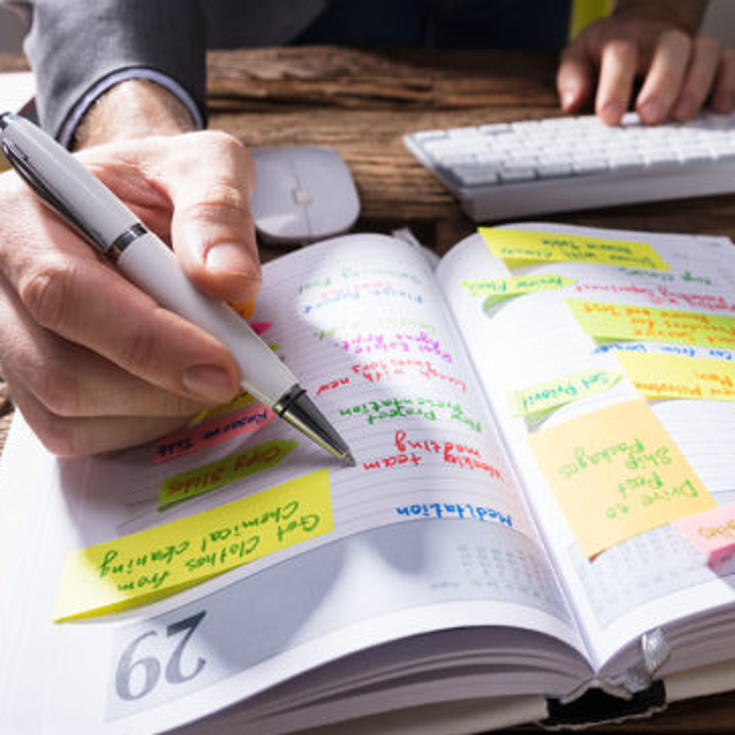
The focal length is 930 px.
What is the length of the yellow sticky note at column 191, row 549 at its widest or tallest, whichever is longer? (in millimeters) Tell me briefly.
close to 79 millimeters
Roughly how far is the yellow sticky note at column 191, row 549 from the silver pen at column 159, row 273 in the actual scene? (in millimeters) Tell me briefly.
Straight line: 86 millimeters.
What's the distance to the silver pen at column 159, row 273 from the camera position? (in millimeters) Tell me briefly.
It's about 282 millimeters away.
